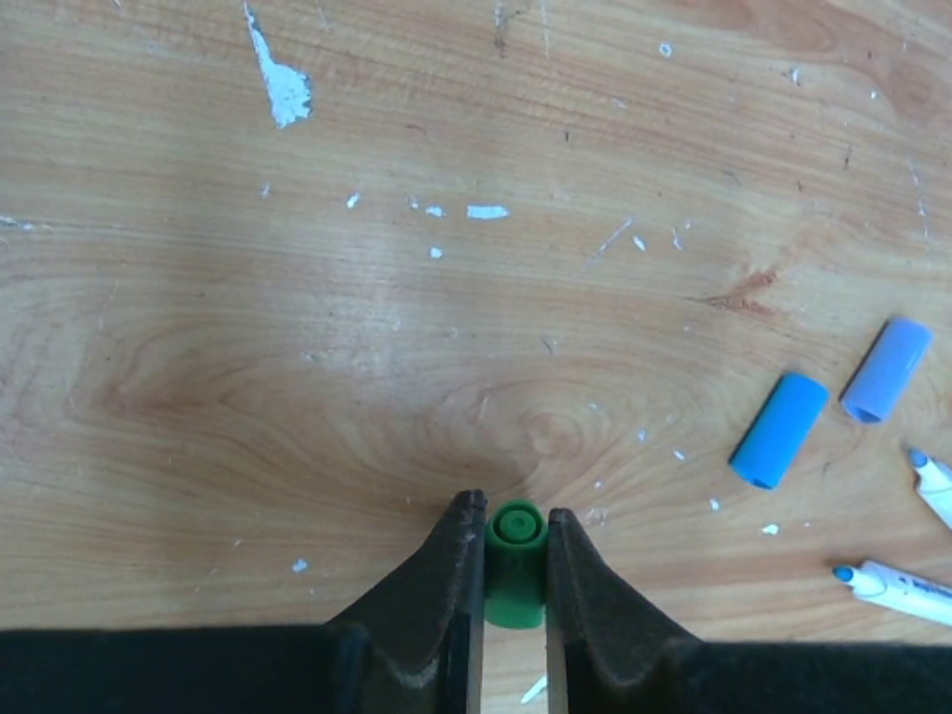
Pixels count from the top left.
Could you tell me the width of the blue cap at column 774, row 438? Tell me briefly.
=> Probably around 13 mm.
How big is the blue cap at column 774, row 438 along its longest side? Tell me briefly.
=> Somewhere around 32 mm.
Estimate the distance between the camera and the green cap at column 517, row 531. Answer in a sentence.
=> The camera is 130 mm from the green cap at column 517, row 531.
